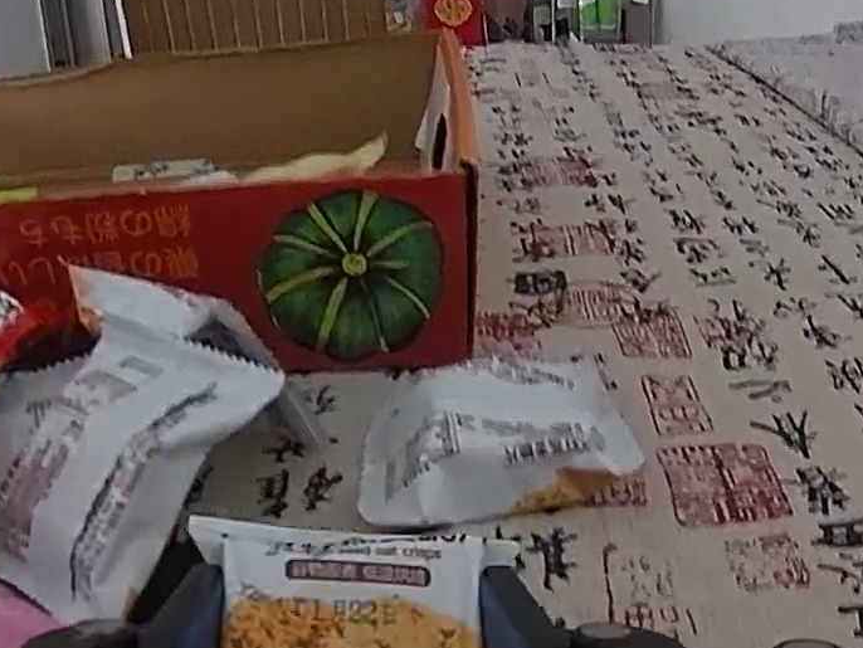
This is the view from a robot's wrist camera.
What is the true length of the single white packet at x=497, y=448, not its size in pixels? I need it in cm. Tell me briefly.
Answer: About 7.4 centimetres.
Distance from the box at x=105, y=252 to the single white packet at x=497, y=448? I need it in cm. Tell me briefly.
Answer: That's roughly 14.0 centimetres.
